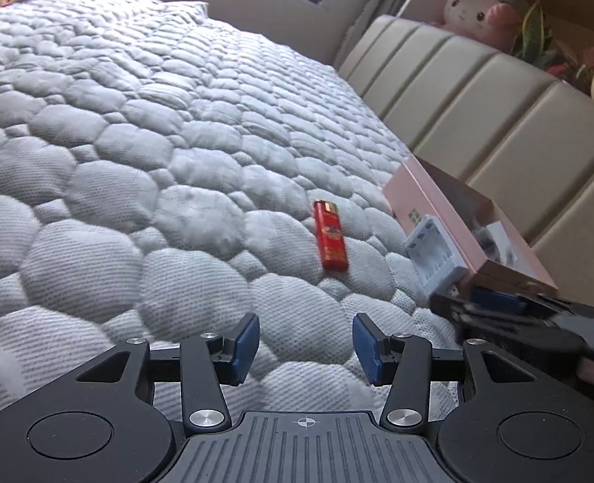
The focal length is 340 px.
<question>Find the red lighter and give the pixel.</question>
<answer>(330, 235)</answer>
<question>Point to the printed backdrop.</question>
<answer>not found</answer>
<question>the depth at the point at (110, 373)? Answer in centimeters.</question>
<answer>7.7cm</answer>
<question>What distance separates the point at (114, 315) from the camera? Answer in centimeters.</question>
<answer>15.2cm</answer>
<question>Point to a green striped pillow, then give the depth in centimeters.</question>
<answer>not in this picture</answer>
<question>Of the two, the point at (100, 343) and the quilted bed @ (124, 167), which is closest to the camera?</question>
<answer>the point at (100, 343)</answer>
